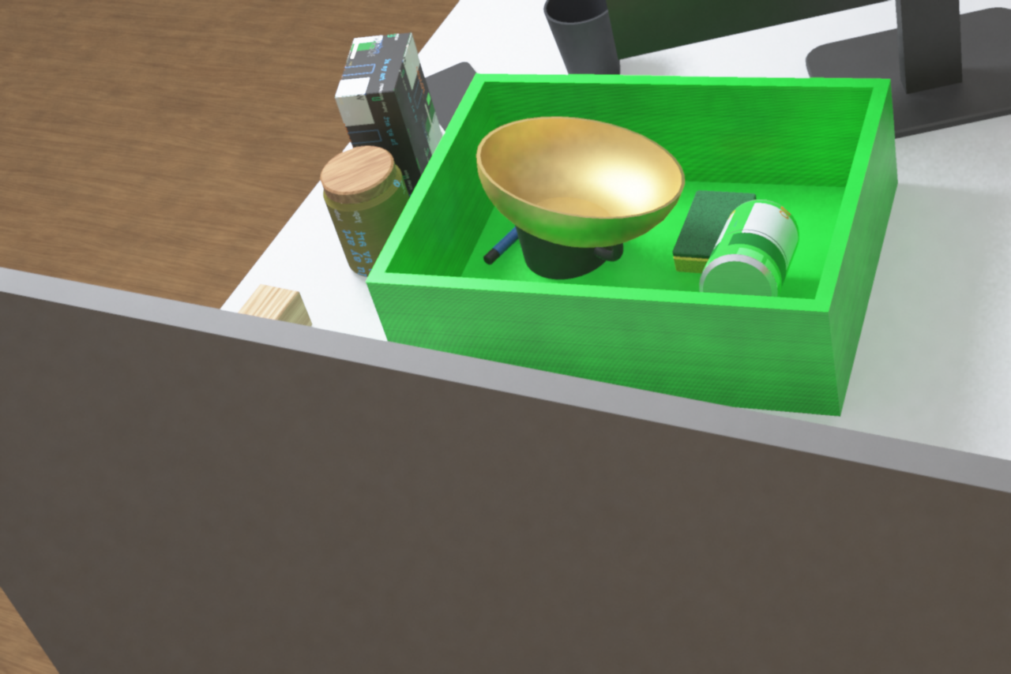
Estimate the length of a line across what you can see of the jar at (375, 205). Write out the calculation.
True size ≈ 7.5 cm
Endpoints: (333, 222), (407, 194)
Apparent size = √((407 - 333)² + (222 - 194)²) = 79 px
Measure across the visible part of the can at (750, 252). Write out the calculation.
True size ≈ 6.4 cm
Endpoints: (718, 240), (789, 267)
Apparent size = √((789 - 718)² + (267 - 240)²) = 76 px
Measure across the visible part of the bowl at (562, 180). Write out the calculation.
True size ≈ 17.9 cm
Endpoints: (478, 168), (679, 197)
Apparent size = √((679 - 478)² + (197 - 168)²) = 203 px
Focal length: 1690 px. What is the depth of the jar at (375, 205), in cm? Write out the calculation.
Depth = focal length × true size / apparent size = 1690 × 7.5 / 79 = 160.4 cm
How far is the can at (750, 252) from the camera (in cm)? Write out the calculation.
Depth = focal length × true size / apparent size = 1690 × 6.4 / 76 = 142.3 cm
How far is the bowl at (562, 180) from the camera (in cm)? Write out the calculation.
Depth = focal length × true size / apparent size = 1690 × 17.9 / 203 = 149.0 cm
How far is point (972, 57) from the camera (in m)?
1.680
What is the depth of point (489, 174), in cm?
149.4
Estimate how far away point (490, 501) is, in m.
1.021
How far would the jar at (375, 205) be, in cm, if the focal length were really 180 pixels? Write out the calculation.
Depth = focal length × true size / apparent size = 180 × 7.5 / 79 = 17.1 cm
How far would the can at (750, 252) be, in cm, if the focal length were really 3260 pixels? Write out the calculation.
Depth = focal length × true size / apparent size = 3260 × 6.4 / 76 = 274.5 cm
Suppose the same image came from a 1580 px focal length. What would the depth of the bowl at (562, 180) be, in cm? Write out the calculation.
Depth = focal length × true size / apparent size = 1580 × 17.9 / 203 = 139.3 cm
